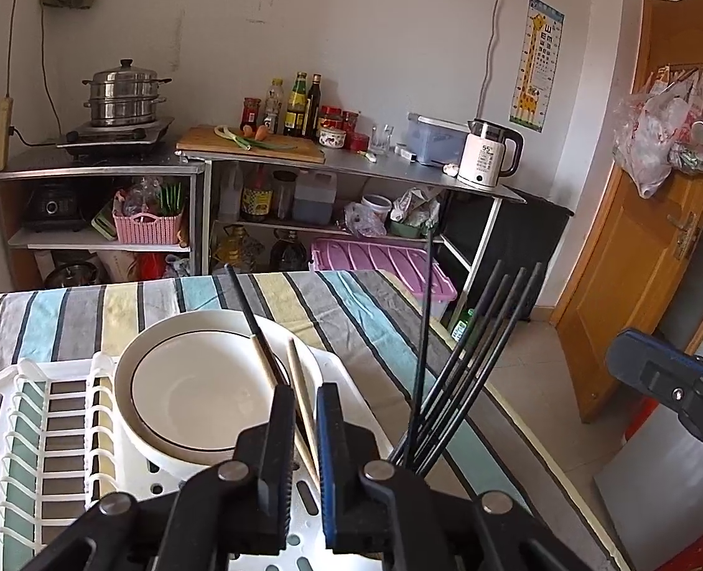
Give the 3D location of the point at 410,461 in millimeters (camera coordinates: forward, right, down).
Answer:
(219, 39, 109)

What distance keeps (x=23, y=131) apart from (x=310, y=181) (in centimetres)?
111.0

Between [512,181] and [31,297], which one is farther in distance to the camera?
[512,181]

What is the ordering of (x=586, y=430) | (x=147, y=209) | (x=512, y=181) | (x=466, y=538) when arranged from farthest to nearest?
(x=512, y=181), (x=586, y=430), (x=147, y=209), (x=466, y=538)

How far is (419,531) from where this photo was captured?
2.37 inches

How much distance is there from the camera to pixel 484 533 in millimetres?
59

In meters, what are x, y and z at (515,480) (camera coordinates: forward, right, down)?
(0.316, 0.167, 0.187)

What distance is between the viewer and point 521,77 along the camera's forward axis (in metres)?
1.511

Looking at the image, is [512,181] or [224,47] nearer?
[224,47]

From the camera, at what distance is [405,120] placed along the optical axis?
1503mm

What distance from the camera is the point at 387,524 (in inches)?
2.60

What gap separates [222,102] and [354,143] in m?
0.536

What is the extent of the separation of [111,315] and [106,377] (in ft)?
0.367

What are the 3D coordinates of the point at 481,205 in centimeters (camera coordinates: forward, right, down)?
(150.4, 54.6, -32.9)

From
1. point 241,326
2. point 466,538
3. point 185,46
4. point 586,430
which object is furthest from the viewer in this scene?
point 586,430

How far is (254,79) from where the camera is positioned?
4.204 feet

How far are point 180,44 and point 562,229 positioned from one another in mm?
1945

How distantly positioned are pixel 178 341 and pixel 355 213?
130.5 cm

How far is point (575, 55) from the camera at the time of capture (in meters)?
1.478

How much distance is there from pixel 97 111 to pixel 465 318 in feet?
5.076

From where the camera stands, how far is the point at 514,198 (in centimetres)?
127.6

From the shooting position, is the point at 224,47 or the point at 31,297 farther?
the point at 224,47

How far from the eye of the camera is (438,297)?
1386mm
